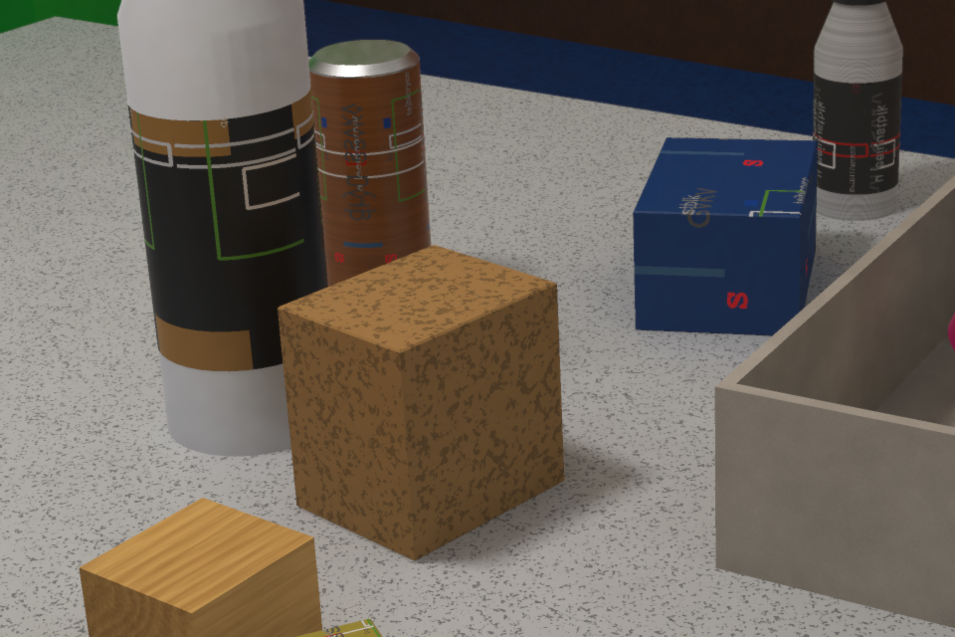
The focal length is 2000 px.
Estimate depth: the point at (x=784, y=51). I need it in metres. No need to be exact. Return JSON. -> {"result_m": 3.72}
I'd like the distance from the camera to the can seen at (x=369, y=154). I need it in metres. No need to be exact. Return JSON. -> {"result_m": 0.93}
How far does the box seen at (x=424, y=397) lie from the point of view of this shot? I need it in metres. No need to be exact. Return JSON. -> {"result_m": 0.75}
Depth estimate for the point at (x=809, y=374), please. I need it in metres. No need to be exact. Return JSON. -> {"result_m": 0.78}
Range to the point at (x=512, y=245)? I need it in metres. No need to be exact. Return JSON. -> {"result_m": 1.07}
What distance separates the point at (x=663, y=302) from the camera? I need it in metres. No need to be exact. Return JSON. -> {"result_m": 0.95}
Does the point at (x=516, y=428) sit beyond the 2 metres mark from the camera? Return JSON. -> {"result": false}
